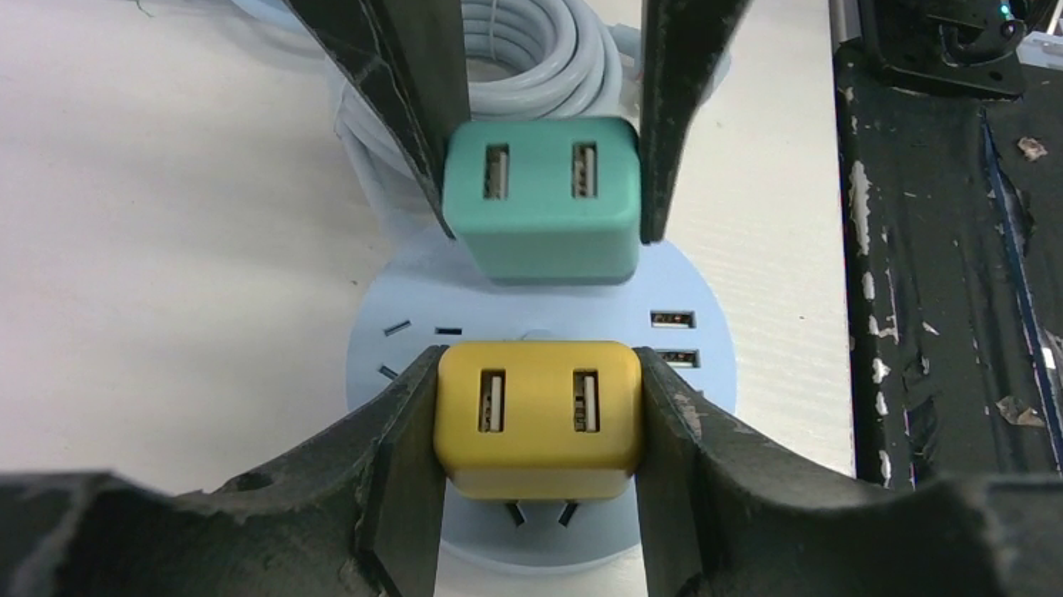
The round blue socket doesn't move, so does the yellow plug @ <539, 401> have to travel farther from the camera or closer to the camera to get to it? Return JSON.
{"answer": "farther"}
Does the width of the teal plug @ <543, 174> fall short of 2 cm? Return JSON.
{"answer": false}
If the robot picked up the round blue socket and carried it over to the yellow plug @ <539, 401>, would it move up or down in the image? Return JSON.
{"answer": "down"}
